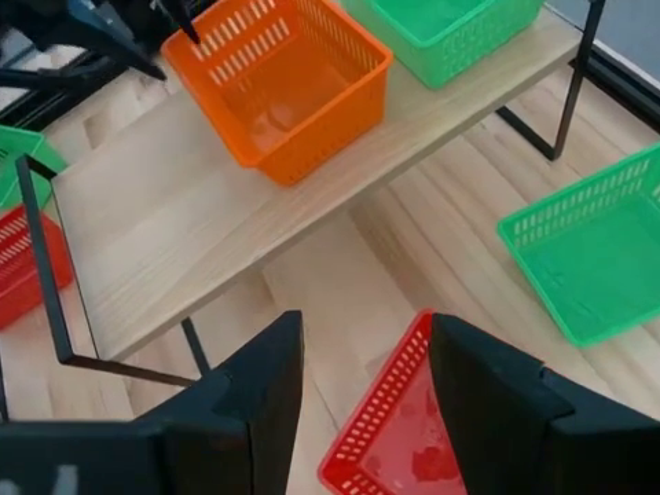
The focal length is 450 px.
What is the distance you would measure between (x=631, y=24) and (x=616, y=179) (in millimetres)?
1404

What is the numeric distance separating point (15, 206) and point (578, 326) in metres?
0.664

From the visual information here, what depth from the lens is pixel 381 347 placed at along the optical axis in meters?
0.406

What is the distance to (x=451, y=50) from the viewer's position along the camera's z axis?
0.285 m

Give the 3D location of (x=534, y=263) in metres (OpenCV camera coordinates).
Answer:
(0.181, 0.014, 0.395)

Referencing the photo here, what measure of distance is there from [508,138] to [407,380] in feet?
0.862

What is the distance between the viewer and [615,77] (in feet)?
1.397

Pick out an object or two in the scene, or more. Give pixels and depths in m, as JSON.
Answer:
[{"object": "red basket", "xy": [395, 414], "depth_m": 0.377}, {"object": "shelf", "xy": [169, 234], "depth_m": 0.342}]

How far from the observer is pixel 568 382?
0.227ft

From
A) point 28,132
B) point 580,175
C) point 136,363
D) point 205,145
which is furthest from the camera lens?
point 28,132

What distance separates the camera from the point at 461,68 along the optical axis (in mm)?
310

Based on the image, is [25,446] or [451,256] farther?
[451,256]

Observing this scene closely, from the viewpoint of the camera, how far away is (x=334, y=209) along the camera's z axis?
12.25 inches

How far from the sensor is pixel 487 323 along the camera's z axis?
38.8 centimetres

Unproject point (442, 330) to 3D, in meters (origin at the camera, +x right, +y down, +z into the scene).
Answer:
(0.024, 0.018, 0.096)

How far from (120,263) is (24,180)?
0.113m

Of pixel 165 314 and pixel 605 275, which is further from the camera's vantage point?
pixel 605 275

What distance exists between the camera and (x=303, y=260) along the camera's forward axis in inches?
18.35
